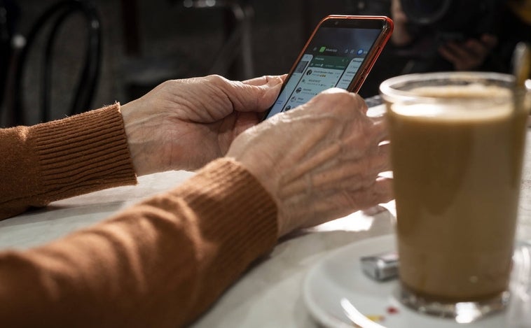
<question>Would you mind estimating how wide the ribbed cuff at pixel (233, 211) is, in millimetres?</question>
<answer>The ribbed cuff at pixel (233, 211): about 70 millimetres.</answer>
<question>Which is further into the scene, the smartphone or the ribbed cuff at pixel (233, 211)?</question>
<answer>The farther one is the smartphone.</answer>
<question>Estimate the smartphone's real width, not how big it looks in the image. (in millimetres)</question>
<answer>My estimate is 63 millimetres.</answer>
